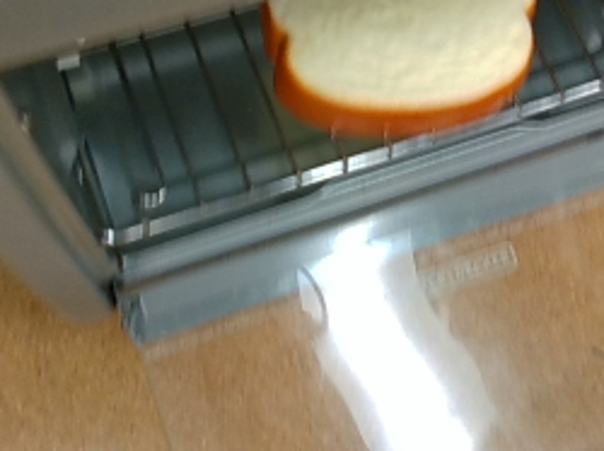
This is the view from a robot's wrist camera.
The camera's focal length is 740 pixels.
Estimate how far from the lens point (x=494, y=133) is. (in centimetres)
32.2 cm
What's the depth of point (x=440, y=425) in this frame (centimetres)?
37.1 cm
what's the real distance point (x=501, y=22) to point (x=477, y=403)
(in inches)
7.8 in
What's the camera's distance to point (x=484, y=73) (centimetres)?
25.7 cm
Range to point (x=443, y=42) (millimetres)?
259 mm
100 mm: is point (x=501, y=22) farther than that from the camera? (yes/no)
Yes
